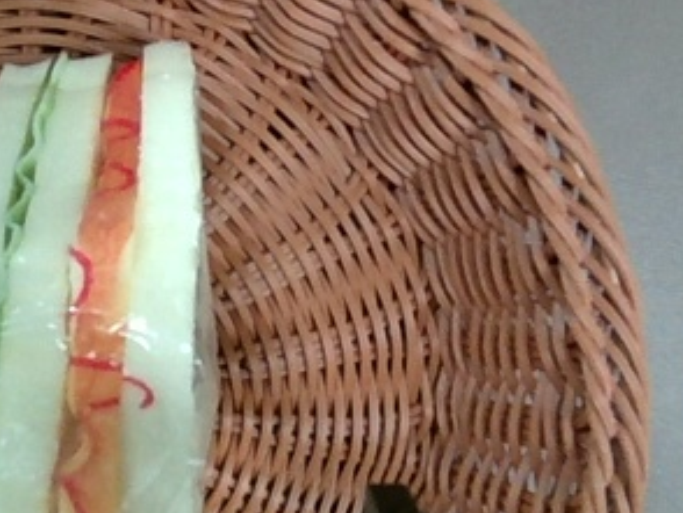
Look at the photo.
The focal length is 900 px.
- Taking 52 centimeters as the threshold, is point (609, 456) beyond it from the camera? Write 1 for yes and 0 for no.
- 0
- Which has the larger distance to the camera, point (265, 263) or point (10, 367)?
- I'd go with point (265, 263).
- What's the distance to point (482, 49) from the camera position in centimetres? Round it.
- Point (482, 49) sits about 20 centimeters away.
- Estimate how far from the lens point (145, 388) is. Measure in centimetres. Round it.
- Approximately 15 centimeters.
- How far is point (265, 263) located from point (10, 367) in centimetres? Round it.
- The distance is about 10 centimeters.
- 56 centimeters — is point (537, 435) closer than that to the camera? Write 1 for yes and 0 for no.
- 1
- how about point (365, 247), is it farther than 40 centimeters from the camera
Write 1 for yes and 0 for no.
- 0
